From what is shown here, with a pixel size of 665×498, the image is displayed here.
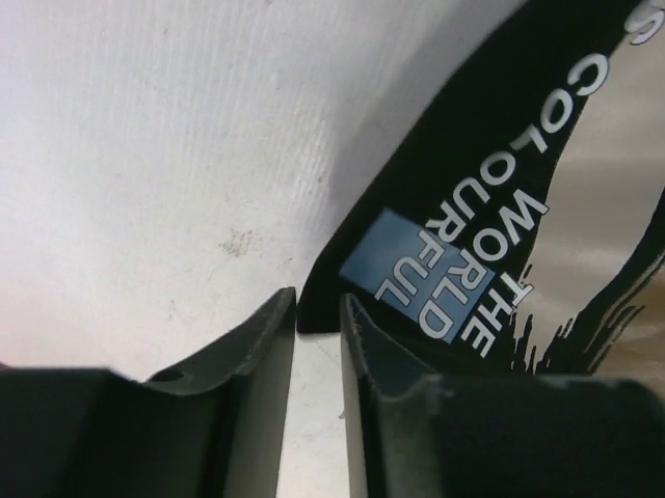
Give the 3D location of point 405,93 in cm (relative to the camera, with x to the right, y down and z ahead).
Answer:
(3.0, -6.4, 16.3)

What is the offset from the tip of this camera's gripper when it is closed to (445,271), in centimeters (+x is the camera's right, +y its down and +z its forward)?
(4.7, -1.1, 0.1)

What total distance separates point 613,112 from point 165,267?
21.6cm

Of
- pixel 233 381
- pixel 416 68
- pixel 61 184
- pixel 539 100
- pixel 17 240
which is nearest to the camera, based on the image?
pixel 233 381

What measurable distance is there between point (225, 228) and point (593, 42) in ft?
0.551

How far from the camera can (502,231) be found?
148mm

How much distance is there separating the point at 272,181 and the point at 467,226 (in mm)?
92

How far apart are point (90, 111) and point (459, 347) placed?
7.65 inches

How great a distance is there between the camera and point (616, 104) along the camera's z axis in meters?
0.132

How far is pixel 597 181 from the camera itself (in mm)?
142

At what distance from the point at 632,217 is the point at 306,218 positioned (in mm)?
131

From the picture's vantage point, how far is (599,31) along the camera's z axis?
0.416 ft

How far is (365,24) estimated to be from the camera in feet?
0.504

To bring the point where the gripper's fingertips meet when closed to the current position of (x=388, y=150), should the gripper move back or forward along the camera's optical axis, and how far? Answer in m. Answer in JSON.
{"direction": "forward", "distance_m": 0.026}

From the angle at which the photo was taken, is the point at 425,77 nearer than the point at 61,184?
Yes

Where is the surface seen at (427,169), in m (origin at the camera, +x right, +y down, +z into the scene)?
(0.035, -0.030, 0.147)

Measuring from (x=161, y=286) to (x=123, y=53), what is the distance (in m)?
0.123

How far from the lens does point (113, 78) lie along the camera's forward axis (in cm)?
18.1

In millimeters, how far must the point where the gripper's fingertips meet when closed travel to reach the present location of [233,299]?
96

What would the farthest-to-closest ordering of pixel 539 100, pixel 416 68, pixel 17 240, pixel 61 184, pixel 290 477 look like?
1. pixel 290 477
2. pixel 17 240
3. pixel 61 184
4. pixel 416 68
5. pixel 539 100

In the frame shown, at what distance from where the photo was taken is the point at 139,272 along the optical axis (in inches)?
9.19

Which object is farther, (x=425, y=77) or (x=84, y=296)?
(x=84, y=296)

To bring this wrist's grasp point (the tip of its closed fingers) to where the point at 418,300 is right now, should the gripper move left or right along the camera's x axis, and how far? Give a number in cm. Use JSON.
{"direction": "right", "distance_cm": 3.7}

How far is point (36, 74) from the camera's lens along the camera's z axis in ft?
0.609

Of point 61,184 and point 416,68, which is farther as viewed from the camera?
point 61,184

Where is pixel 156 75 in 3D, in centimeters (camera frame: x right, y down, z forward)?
(-7.6, -7.8, 17.7)

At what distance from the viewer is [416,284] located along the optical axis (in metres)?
0.151
